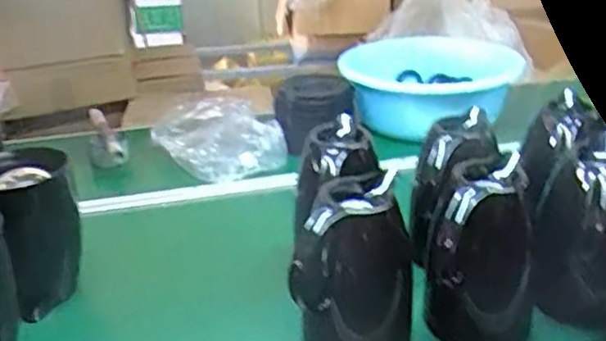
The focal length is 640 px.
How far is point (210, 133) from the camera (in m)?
1.195
